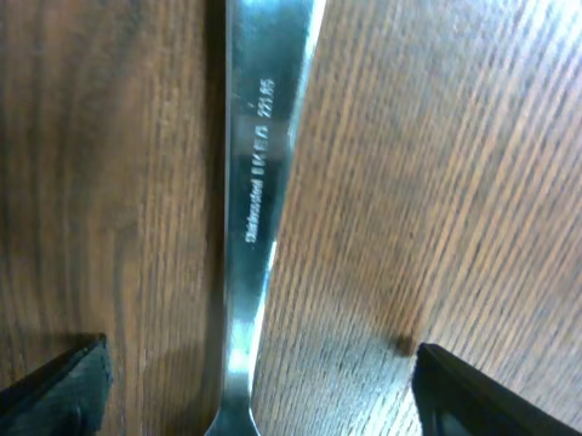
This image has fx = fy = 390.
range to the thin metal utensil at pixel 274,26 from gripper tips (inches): 3
